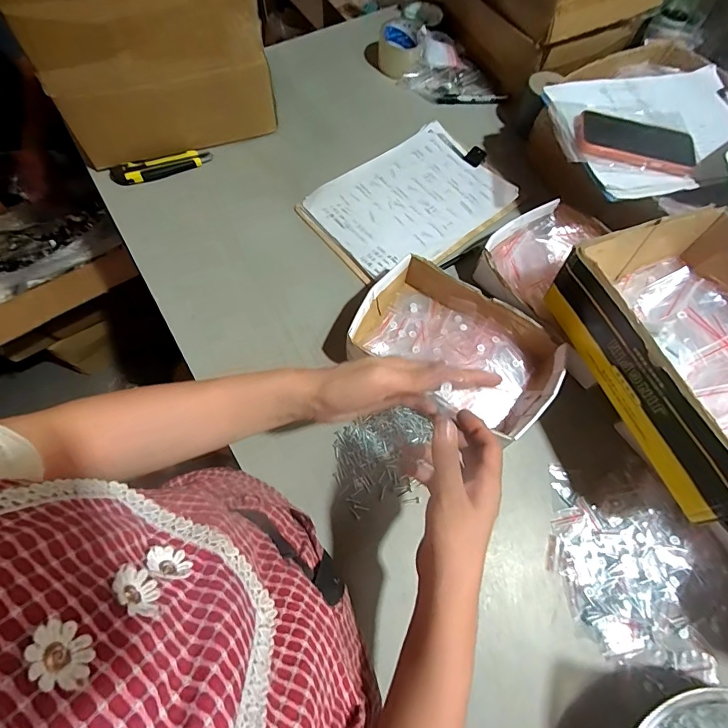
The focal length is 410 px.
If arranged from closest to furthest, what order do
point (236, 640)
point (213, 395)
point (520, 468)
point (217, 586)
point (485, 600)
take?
point (236, 640), point (217, 586), point (213, 395), point (485, 600), point (520, 468)

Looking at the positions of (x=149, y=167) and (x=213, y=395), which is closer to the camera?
(x=213, y=395)

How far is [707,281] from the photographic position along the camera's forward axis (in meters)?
0.518

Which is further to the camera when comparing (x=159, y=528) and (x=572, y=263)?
(x=572, y=263)

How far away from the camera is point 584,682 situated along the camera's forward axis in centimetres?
43.9

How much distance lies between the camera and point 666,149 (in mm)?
580

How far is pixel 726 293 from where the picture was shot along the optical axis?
0.506 metres

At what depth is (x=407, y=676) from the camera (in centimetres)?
31.0

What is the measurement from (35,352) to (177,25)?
106.3cm

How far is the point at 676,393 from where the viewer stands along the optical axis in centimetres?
39.2

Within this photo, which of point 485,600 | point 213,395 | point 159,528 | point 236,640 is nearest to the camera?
point 236,640

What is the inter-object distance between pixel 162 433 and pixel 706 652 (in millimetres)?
626

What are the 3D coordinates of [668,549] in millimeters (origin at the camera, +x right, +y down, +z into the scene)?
(355, 216, 480)

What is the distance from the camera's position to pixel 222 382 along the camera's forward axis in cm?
37.4

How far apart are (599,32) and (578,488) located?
716 mm

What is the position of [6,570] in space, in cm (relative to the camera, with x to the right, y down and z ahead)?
(-15.6, 9.0, 18.0)

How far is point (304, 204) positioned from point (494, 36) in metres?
0.449

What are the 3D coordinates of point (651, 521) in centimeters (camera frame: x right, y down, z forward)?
(34.2, 18.7, 48.9)

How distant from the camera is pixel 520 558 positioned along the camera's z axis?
1.586 ft

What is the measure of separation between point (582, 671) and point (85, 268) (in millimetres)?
1269

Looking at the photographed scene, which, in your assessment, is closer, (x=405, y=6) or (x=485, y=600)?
(x=485, y=600)

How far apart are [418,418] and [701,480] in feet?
0.958

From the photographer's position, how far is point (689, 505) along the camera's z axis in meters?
0.412
